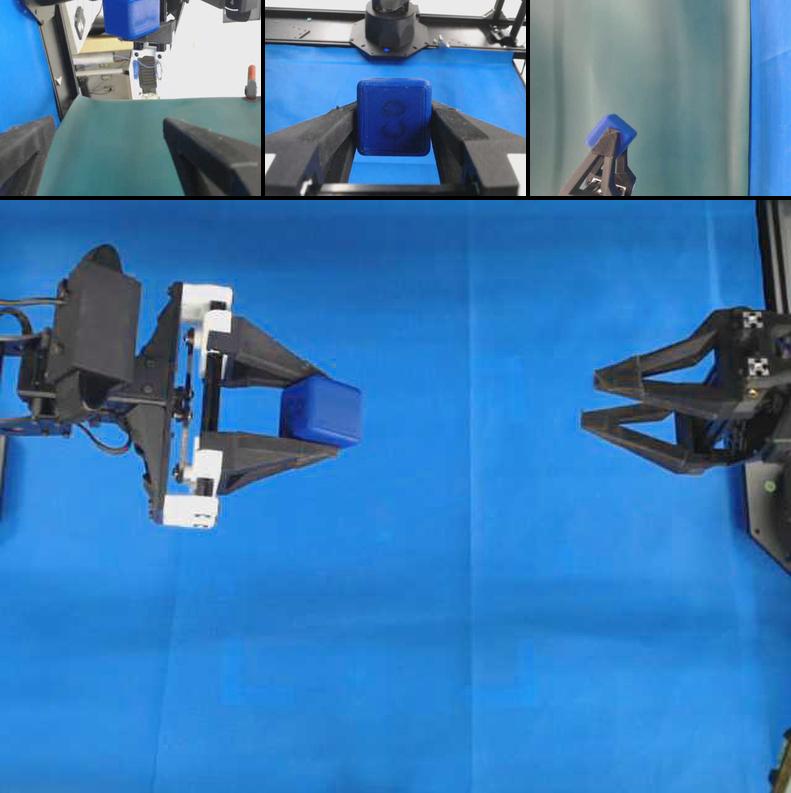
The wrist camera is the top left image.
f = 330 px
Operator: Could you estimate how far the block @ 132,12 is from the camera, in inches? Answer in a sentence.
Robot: The block @ 132,12 lies at roughly 11.6 inches from the camera.
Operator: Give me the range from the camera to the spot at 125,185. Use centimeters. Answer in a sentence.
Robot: In camera coordinates, the spot at 125,185 has a depth of 66.6 centimeters.
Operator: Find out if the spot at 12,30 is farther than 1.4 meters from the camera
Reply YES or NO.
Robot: NO
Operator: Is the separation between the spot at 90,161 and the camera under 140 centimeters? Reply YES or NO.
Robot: YES
